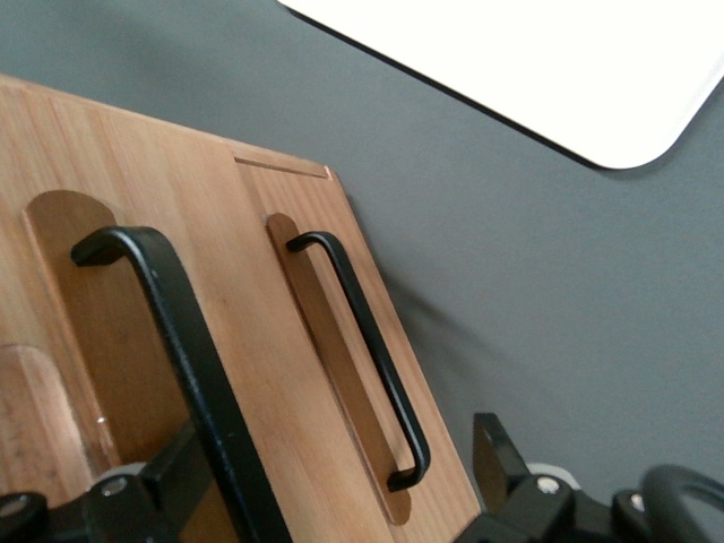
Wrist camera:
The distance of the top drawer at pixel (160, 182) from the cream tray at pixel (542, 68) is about 28.2 centimeters.
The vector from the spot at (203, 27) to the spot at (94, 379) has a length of 44.7 centimeters.
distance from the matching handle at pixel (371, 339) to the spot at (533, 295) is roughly 16.1 centimeters
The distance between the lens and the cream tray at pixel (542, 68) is 32.5 centimeters.
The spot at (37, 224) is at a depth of 14.2 centimeters.
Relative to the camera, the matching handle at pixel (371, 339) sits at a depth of 25.6 centimeters.
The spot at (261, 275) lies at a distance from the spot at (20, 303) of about 11.6 centimeters.
